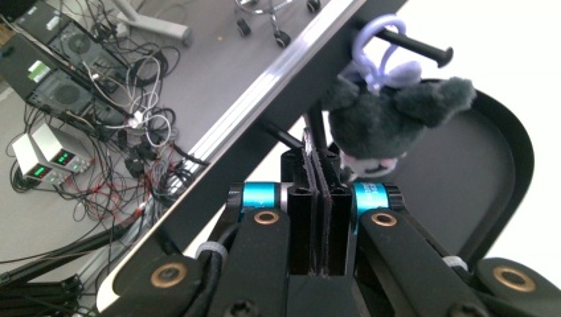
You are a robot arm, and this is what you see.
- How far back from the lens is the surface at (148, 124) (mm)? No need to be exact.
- About 1262 millimetres.
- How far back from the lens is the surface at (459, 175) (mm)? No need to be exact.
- About 269 millimetres.
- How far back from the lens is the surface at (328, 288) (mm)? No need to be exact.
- About 261 millimetres.
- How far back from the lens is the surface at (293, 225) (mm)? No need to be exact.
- About 83 millimetres.
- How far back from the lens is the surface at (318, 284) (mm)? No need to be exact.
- About 265 millimetres.
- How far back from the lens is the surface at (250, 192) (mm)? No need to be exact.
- About 87 millimetres.
